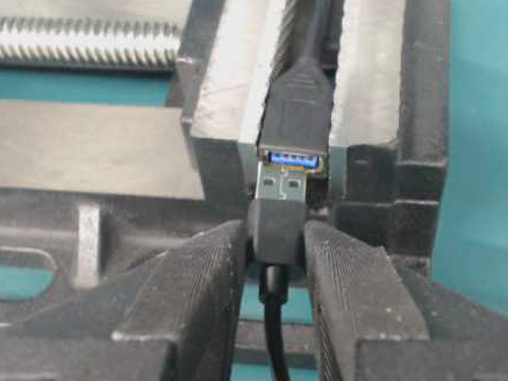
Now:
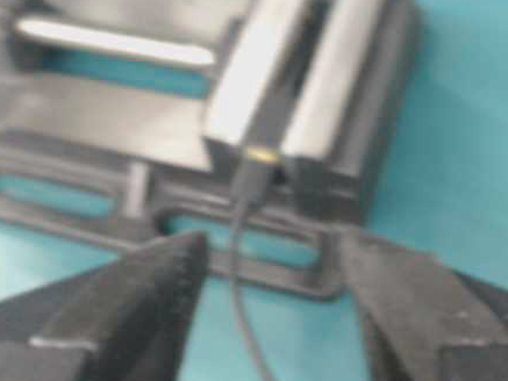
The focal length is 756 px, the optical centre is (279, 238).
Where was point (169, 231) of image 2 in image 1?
hidden
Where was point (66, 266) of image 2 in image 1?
out of view
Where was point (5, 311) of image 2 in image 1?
on the gripper
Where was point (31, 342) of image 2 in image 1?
on the gripper
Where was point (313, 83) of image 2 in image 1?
[348, 47]
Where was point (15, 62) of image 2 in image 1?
out of view
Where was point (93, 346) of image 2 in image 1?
on the gripper
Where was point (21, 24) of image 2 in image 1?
out of view
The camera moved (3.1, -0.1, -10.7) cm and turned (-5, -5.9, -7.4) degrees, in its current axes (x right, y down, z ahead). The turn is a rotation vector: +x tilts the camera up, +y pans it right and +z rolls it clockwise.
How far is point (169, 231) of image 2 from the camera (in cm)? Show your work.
Match in image 1: hidden, so can't triangulate
Depth: about 31.0 cm
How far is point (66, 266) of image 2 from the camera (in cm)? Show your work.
Match in image 1: out of view, so can't triangulate
Depth: about 29.8 cm
